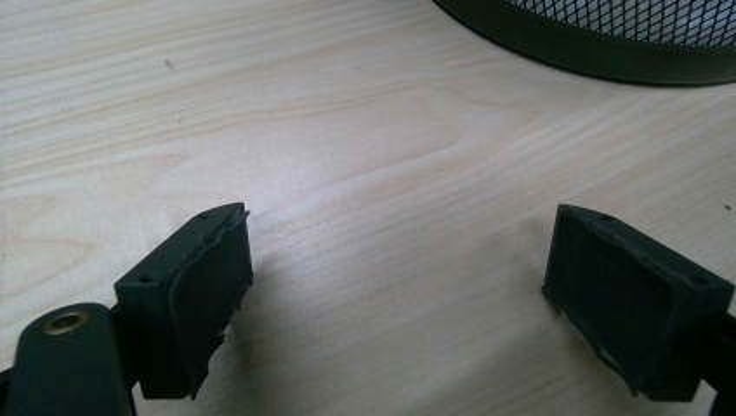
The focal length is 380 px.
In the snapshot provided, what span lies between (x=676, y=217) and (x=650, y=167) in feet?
0.061

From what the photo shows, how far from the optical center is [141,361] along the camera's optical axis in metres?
0.062

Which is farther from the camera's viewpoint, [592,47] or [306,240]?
[592,47]

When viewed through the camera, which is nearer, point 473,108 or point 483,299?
point 483,299

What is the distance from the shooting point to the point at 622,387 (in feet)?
0.300

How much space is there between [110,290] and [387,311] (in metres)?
0.075

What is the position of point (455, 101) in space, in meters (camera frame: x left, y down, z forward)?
(-0.031, -0.038, 0.135)

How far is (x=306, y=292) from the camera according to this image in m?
0.102

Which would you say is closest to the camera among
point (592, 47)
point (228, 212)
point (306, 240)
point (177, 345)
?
point (177, 345)

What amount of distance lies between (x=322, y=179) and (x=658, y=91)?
5.06 inches

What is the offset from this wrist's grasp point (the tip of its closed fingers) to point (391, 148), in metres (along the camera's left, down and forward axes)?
(0.002, -0.027, 0.011)

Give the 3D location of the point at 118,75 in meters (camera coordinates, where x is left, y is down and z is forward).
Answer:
(0.093, -0.050, 0.139)

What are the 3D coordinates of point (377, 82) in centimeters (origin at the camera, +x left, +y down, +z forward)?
(-0.3, -4.7, 13.9)

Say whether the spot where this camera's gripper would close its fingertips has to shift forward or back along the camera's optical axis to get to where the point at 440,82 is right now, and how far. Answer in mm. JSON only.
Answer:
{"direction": "forward", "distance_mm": 26}

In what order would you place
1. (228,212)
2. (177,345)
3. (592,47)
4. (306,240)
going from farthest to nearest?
1. (592,47)
2. (306,240)
3. (228,212)
4. (177,345)

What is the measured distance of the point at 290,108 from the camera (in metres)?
0.132

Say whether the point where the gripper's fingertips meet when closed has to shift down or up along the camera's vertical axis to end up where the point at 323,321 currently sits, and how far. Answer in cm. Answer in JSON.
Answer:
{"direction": "down", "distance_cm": 2.2}

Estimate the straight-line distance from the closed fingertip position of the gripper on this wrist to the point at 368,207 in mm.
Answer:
12

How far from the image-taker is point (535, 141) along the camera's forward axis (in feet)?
0.417

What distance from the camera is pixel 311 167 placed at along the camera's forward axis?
0.121 meters

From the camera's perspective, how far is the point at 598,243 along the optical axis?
0.076 m

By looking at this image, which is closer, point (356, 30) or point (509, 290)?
point (509, 290)

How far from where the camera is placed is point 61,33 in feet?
0.490

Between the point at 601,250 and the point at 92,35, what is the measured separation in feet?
0.624

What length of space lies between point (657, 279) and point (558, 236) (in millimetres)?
25

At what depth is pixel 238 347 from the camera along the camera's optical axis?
9.5 centimetres

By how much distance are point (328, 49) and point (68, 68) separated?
0.098m
